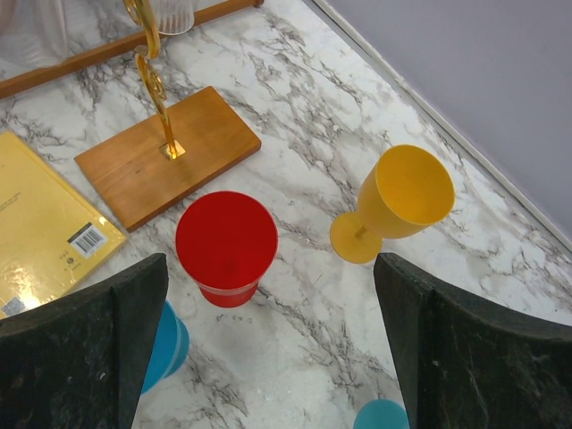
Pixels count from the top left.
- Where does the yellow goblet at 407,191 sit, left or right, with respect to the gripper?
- right
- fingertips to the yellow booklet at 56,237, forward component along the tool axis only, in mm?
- 162 mm
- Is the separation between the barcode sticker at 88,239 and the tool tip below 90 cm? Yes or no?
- yes
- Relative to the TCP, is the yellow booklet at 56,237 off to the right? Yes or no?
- no
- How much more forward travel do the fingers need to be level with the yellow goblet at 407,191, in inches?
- 7 in
